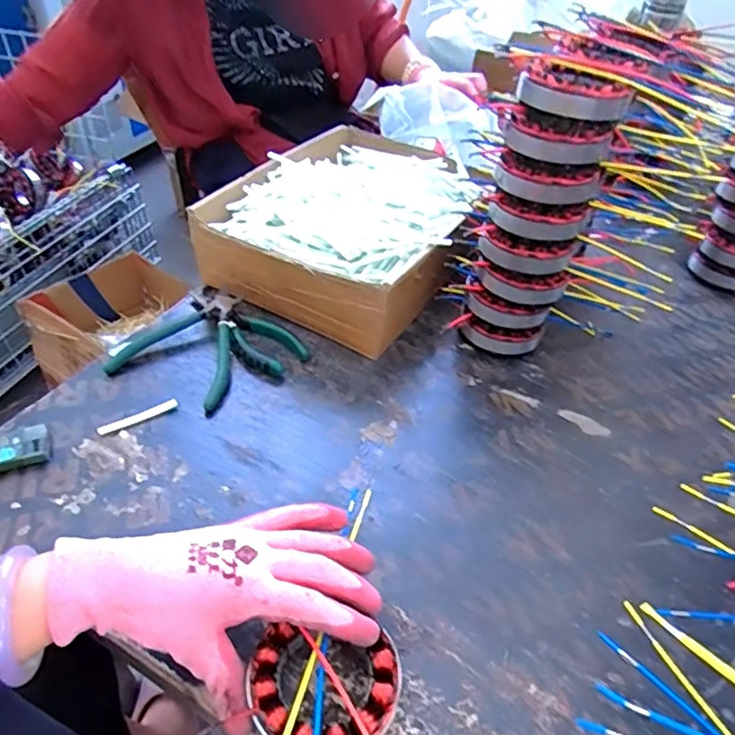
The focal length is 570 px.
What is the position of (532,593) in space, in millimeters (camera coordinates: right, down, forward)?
(118, 161, 410)

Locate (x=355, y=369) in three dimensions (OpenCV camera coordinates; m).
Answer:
(-0.012, 0.002, 0.570)

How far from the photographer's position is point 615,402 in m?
0.563

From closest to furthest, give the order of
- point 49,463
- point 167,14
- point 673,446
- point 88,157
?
1. point 49,463
2. point 673,446
3. point 167,14
4. point 88,157

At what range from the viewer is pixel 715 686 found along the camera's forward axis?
1.211 feet

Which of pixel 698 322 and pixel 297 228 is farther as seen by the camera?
pixel 698 322

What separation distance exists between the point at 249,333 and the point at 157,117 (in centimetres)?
71.4

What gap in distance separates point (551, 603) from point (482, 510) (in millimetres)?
84

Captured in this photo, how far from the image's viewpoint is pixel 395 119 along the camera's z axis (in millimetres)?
775

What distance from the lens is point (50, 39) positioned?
0.914 meters

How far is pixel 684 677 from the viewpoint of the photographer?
0.361 metres

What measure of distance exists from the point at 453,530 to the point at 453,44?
1384mm

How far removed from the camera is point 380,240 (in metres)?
0.589

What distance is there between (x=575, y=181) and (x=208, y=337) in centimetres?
37.6

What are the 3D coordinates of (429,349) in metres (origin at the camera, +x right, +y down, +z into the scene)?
(0.065, -0.018, 0.601)

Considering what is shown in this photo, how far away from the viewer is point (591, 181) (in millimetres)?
484

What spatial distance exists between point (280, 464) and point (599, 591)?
261 millimetres

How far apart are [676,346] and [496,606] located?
389 millimetres

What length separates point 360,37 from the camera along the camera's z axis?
1014 mm

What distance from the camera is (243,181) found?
2.087ft

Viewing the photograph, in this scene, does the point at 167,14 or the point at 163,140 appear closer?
the point at 167,14

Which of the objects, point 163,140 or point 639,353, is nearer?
point 639,353

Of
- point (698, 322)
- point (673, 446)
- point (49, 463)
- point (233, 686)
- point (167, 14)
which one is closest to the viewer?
point (233, 686)
